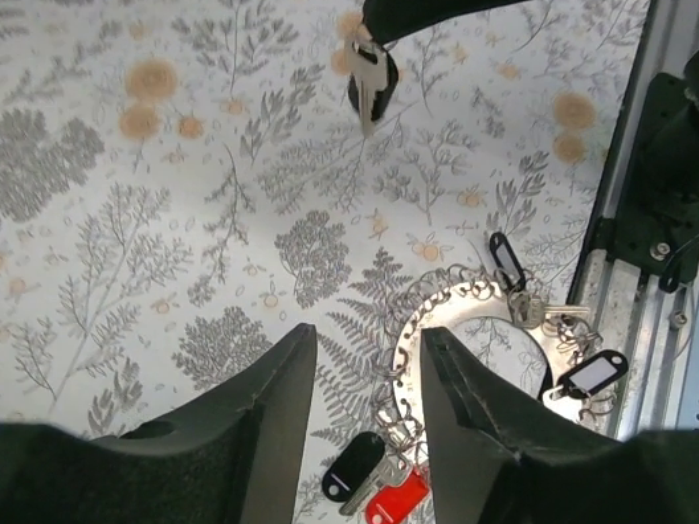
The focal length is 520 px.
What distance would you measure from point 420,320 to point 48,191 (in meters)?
0.282

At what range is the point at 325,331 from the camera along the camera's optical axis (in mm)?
356

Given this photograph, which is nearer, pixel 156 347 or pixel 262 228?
pixel 156 347

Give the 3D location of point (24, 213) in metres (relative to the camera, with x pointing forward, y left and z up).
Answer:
(0.372, 0.228, 0.034)

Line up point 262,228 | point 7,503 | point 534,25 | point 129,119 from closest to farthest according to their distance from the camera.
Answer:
point 7,503, point 262,228, point 129,119, point 534,25

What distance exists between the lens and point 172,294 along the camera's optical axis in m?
0.358

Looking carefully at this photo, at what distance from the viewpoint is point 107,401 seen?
33.0 centimetres

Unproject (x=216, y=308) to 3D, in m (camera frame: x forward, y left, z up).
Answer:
(0.357, 0.090, -0.032)

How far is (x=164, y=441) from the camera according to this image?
6.7 centimetres

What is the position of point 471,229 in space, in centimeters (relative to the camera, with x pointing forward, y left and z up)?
(39.4, -9.5, 2.5)

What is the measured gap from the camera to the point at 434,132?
42.4 centimetres

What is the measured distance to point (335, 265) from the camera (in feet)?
1.230

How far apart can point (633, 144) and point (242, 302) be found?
35.2 centimetres

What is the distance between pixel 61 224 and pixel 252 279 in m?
0.140

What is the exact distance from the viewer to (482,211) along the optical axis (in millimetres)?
401

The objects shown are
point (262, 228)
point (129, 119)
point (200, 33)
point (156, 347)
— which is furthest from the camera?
point (200, 33)

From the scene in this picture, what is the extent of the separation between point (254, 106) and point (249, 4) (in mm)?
109

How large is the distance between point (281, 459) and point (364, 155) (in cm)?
33.8

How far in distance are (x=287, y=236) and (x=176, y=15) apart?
0.749 feet

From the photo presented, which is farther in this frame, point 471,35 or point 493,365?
point 471,35

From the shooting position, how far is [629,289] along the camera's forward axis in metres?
0.385

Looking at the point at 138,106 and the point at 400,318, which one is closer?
the point at 400,318

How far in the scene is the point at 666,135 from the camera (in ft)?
1.268
